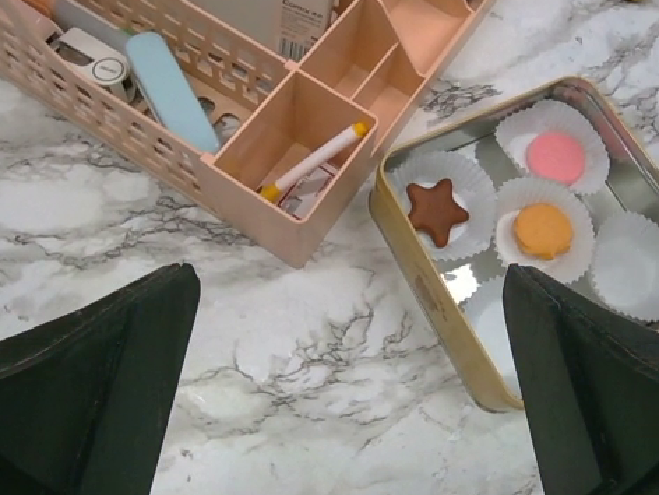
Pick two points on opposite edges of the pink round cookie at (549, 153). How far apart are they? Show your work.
Physical size ≈ 4.5 cm
Edges: (527, 147), (583, 164)
Size in the image = √((583 − 527)² + (164 − 147)²) = 59 px
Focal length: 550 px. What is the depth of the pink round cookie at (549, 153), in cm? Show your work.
Depth = focal length × physical size ÷ size in the image = 550 × 4.5 ÷ 59 = 41.9 cm
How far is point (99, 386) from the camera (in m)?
0.10
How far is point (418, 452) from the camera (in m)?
0.34
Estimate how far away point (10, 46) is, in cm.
34.4
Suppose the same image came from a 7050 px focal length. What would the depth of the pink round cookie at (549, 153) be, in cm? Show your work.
Depth = focal length × physical size ÷ size in the image = 7050 × 4.5 ÷ 59 = 537.7 cm
